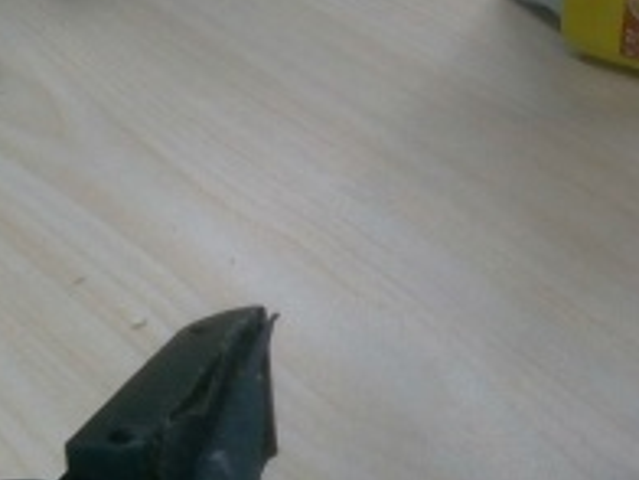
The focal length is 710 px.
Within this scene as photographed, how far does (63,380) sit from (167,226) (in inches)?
1.58

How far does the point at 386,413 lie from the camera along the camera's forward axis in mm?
133

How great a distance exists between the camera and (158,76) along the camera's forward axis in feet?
0.657

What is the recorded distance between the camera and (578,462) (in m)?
0.120

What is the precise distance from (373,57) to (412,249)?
0.062 metres

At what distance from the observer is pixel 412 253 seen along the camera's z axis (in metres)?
0.153

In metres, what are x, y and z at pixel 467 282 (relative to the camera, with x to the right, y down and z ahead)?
(0.031, 0.009, 0.147)

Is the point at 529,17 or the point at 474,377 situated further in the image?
the point at 529,17

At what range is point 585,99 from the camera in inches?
6.69

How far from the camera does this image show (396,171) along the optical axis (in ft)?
0.549

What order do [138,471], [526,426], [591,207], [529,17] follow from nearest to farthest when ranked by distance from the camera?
[138,471]
[526,426]
[591,207]
[529,17]

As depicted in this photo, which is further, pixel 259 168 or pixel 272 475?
pixel 259 168

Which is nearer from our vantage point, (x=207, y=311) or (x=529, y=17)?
(x=207, y=311)

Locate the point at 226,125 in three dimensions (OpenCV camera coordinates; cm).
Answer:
(-2.2, -2.8, 18.5)

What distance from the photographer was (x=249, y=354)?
0.287ft

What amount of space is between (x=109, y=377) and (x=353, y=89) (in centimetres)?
9.0

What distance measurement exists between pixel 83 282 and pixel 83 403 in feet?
0.096

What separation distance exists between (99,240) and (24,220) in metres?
0.020

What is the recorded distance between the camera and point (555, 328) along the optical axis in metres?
0.136

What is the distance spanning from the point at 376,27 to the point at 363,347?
9.6 cm

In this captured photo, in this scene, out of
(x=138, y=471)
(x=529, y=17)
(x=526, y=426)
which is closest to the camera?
(x=138, y=471)

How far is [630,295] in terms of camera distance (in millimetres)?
137

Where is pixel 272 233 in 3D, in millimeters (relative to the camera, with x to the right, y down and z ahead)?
(-10, -1, 163)
